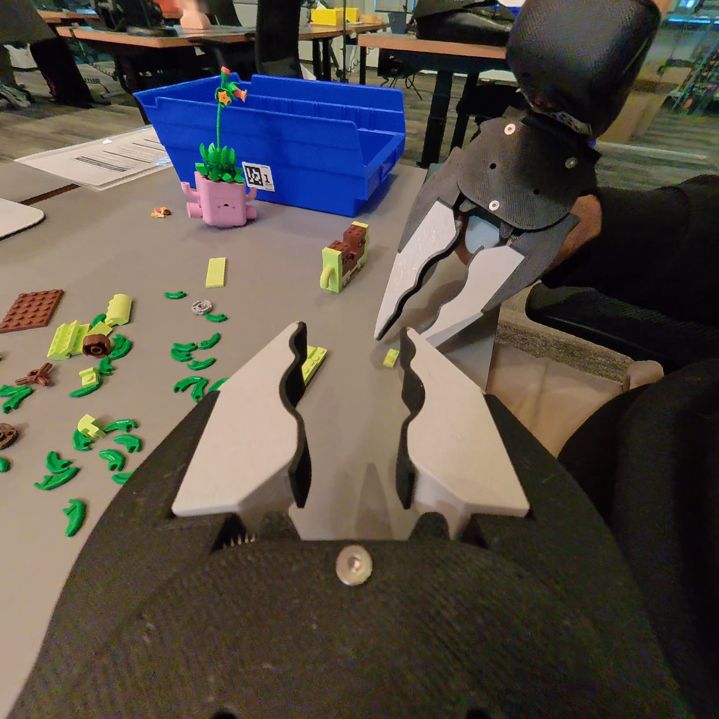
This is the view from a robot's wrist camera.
1. What distance separates the brown plate at pixel (31, 311) from the lime tile at pixel (215, 272) (metres)? Digits only.
0.147
2. Is the blue bin at pixel (291, 128) nearer the camera than the flower at pixel (225, 98) is? Return a boolean.
false
3. Estimate how far from the lens the lime tile at pixel (215, 272) is. Give it in metres. Digits only.
0.300
4. What's the extra depth of the spot at pixel (510, 15) beyond the spot at pixel (358, 507) (metres)? Digits only.
0.891
